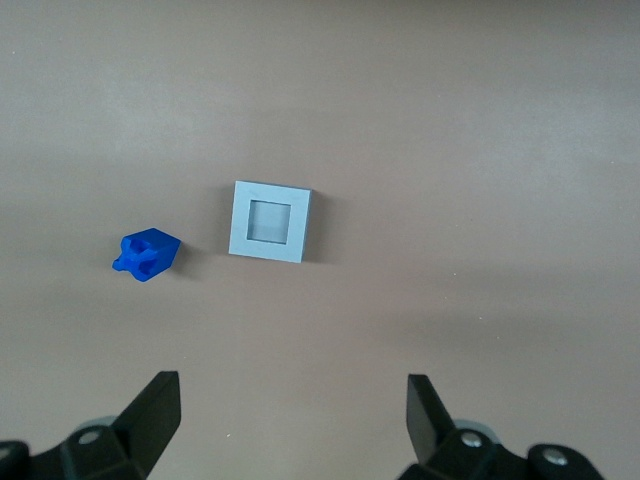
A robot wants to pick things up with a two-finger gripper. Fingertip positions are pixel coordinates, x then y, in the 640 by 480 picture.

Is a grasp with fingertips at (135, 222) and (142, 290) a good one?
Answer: Yes

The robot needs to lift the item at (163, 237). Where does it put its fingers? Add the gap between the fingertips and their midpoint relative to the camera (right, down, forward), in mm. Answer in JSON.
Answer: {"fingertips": [[133, 225], [149, 287]], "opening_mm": 83, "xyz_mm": [-237, 21, 497]}

